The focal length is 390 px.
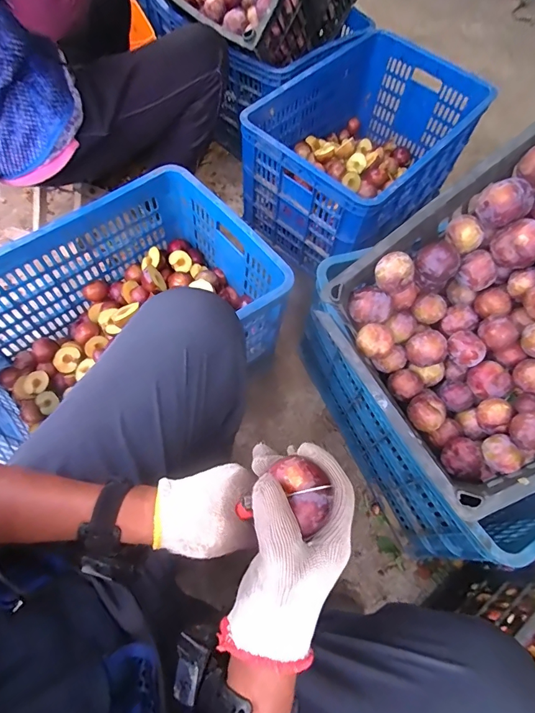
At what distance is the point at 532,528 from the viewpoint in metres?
0.565

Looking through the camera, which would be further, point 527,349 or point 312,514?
point 527,349

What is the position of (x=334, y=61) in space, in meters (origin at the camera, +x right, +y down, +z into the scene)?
(0.162, -0.712, 0.956)

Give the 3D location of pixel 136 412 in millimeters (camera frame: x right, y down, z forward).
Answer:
(-138, 59, 415)

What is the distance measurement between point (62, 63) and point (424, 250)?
2.376ft

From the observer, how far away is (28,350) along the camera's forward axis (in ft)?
2.707

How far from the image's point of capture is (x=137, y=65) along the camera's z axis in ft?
2.400

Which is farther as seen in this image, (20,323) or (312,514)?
(20,323)

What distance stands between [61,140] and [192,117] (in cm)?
28.3

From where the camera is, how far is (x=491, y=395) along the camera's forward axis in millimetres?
548

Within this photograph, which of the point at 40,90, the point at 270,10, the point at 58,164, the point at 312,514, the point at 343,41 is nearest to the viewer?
the point at 312,514

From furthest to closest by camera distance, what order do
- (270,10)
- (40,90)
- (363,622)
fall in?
(270,10) > (40,90) > (363,622)

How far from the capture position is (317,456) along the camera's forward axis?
0.332 metres

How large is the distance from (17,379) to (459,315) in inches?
32.80

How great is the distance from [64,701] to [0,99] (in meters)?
0.770

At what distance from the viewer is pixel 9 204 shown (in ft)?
3.540

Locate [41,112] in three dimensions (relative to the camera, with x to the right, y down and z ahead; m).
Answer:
(-0.374, -0.403, 0.655)

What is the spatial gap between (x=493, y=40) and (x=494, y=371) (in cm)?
176.4

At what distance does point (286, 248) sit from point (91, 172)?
1.518 ft

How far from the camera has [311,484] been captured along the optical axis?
0.294 meters

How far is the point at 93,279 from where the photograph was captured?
81.1cm

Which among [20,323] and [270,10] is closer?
[20,323]

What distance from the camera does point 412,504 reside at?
2.241ft
